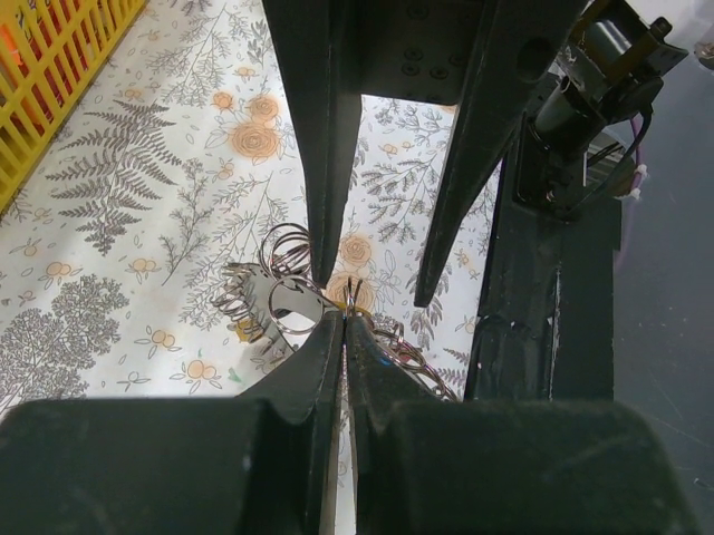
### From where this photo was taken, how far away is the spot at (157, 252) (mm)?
Its depth is about 342mm.

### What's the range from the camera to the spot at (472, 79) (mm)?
Roughly 109mm.

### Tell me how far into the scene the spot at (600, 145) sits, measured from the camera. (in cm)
I'd say 47.9cm.

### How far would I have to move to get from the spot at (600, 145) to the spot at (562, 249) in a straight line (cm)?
About 15.6cm, straight-line.

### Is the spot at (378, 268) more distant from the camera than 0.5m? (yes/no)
no

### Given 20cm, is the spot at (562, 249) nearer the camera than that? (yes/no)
no

